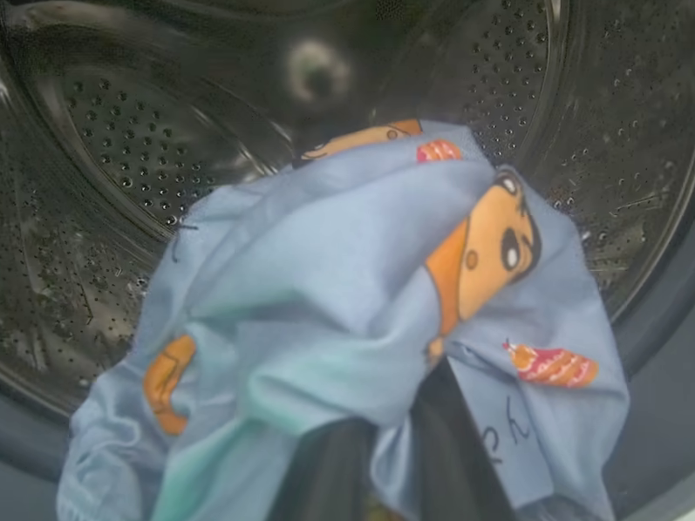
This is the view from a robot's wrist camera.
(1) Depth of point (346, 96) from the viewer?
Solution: The camera is 40.7 cm from point (346, 96).
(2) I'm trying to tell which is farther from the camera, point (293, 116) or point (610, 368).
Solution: That's point (293, 116).
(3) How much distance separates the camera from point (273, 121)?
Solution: Close to 41.6 cm.
